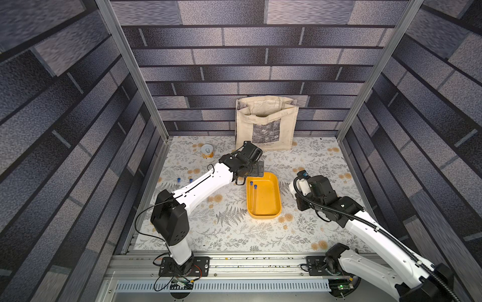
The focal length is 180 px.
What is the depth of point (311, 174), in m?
1.052
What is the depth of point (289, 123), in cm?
102.9
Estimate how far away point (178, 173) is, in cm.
105.3
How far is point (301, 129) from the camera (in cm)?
124.4
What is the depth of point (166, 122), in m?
1.186
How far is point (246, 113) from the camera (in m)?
0.977
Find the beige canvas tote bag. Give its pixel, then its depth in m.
(265, 123), 0.950 m
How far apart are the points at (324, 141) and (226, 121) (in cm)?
66.4
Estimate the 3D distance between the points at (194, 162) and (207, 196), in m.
0.615
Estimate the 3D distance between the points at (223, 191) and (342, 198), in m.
0.590
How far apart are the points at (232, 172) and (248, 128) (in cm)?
49.5
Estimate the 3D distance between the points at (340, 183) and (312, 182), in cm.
51.4
